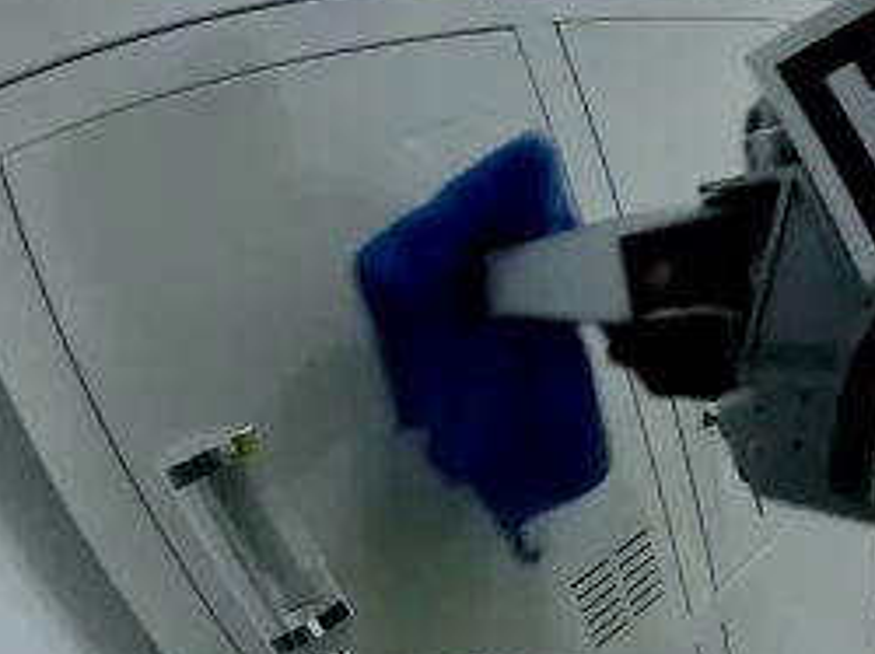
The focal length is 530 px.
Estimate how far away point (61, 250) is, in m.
0.173
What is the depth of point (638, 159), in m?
0.307
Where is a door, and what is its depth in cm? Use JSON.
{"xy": [201, 253], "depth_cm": 20.0}
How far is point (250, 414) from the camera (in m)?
0.215
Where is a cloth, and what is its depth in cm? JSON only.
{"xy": [481, 368], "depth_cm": 20.4}
